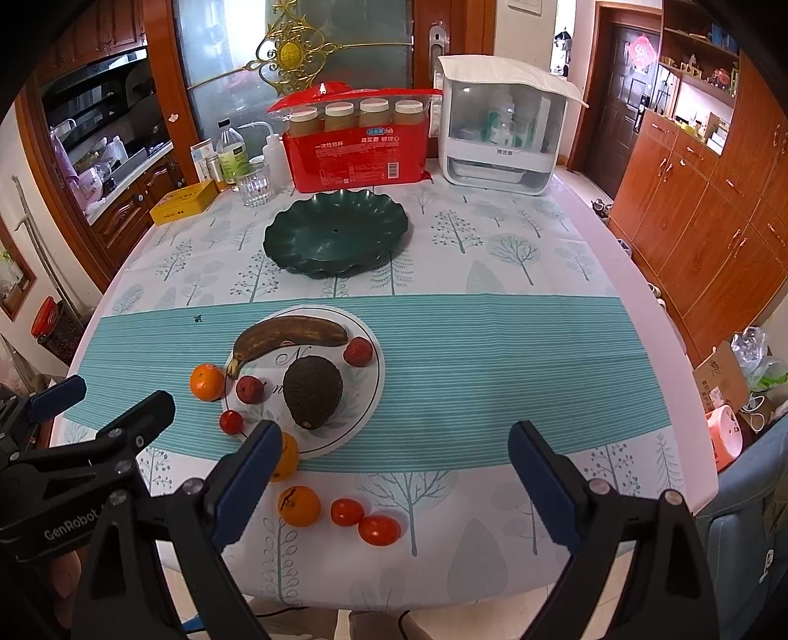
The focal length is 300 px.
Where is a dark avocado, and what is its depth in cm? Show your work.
Pixel: (313, 392)
Opposite edges: (294, 420), (328, 359)
Span in pixels = √((328 - 294)² + (420 - 359)²) = 70 px
Actual span ≈ 6.8 cm
Depth = focal length × actual span / span in pixels = 300 × 6.8 / 70 = 29.1 cm
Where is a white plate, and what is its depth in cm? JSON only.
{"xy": [367, 399], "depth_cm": 31.8}
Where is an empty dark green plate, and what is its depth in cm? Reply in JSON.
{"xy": [338, 239], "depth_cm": 46.8}
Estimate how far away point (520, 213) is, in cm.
53.1
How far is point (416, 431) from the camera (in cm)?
29.7
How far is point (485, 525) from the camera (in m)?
0.238
